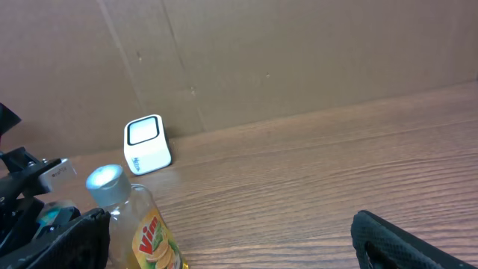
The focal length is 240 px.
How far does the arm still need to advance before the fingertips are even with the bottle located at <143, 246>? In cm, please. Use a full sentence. The forward offset of the bottle located at <143, 246> from the gripper's fingertips along the gripper's pointing direction is 8.6 centimetres.
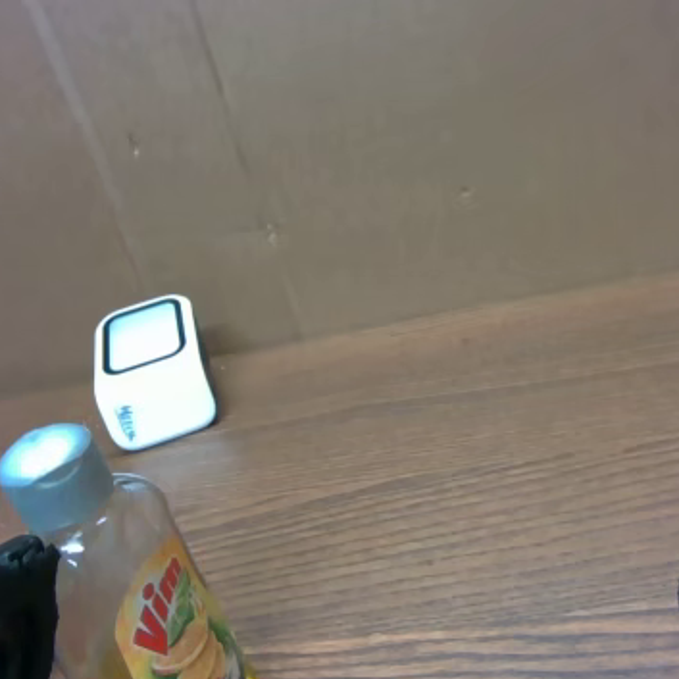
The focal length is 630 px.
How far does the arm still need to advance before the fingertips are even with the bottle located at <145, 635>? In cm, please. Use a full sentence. The forward offset of the bottle located at <145, 635> from the gripper's fingertips along the gripper's pointing direction is 8.5 centimetres.
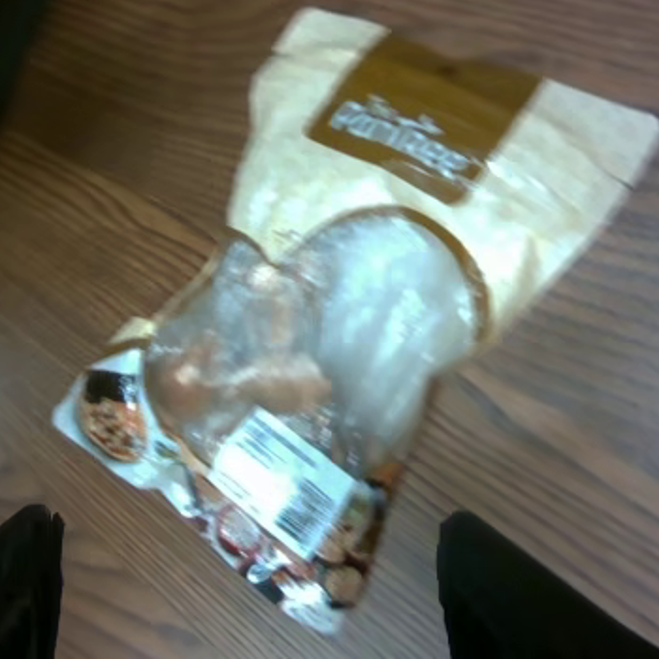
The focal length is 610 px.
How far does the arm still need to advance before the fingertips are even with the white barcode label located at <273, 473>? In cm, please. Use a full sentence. The forward offset of the white barcode label located at <273, 473> from the gripper's fingertips along the gripper's pointing direction is 11.5 centimetres.
